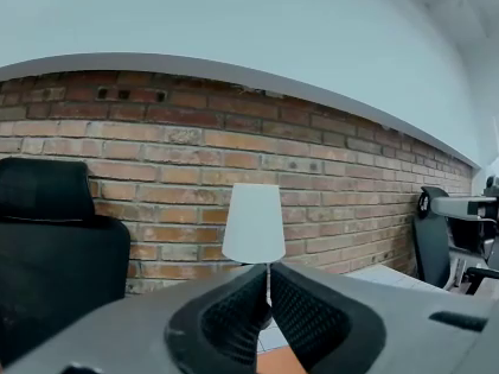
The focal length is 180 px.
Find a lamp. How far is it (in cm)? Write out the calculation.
Position in the image: (254, 238)
Opposite edges: (226, 223), (282, 223)
Span in the image = 282 - 226 = 56 px
Actual span ≈ 13.1 cm
Distance = focal length * actual span / span in the image = 180 * 13.1 / 56 = 42.1 cm
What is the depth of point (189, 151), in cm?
50.9
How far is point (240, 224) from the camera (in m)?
0.390
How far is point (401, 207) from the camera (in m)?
0.841
